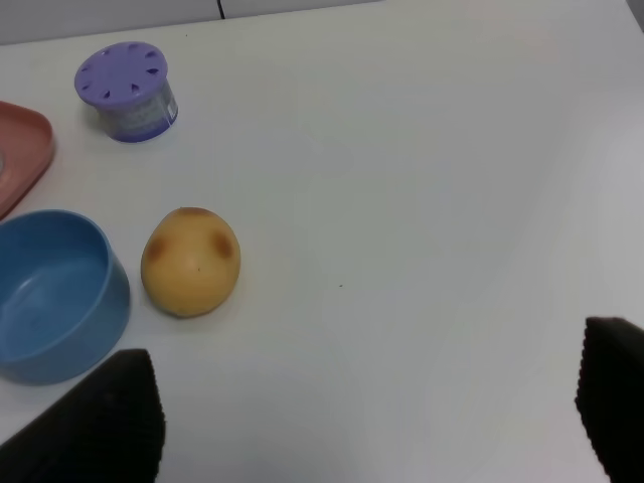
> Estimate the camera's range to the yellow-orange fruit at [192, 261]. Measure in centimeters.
The yellow-orange fruit at [192, 261] sits about 38.4 cm away.
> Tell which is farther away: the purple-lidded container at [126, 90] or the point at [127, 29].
I think the point at [127, 29].
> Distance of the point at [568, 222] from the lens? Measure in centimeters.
Maybe 44.8 cm.
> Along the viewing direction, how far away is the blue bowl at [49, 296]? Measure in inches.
17.6 in.
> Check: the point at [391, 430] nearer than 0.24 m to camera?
No
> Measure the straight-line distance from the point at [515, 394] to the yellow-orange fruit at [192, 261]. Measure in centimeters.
The distance is about 21.7 cm.
